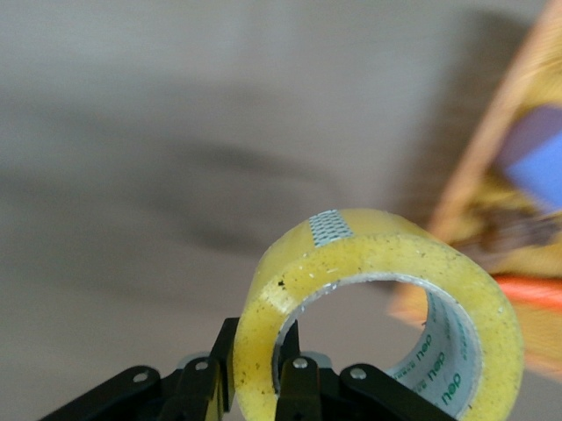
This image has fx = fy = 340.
estimated depth of the surface at <287, 81> = 32.2 centimetres.
the surface at <347, 28> camera distance = 30.2 centimetres.
camera depth of the surface at <288, 131> = 33.6 centimetres.
camera depth of the surface at <84, 331> = 44.1 centimetres.
the surface at <255, 333> z-depth = 12.9 centimetres.
Euclidean distance the surface at <347, 28> to the surface at <392, 302> = 28.6 centimetres.
